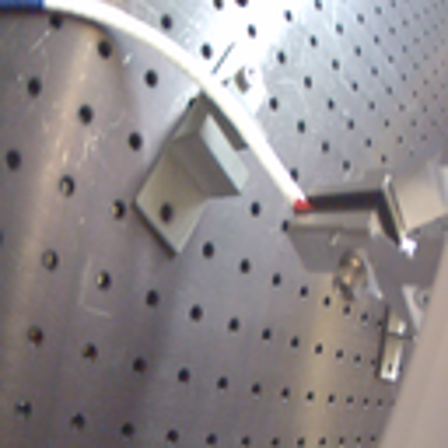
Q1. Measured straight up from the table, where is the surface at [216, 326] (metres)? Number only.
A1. 0.000

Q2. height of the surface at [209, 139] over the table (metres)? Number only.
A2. 0.026

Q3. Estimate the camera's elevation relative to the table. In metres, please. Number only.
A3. 0.148

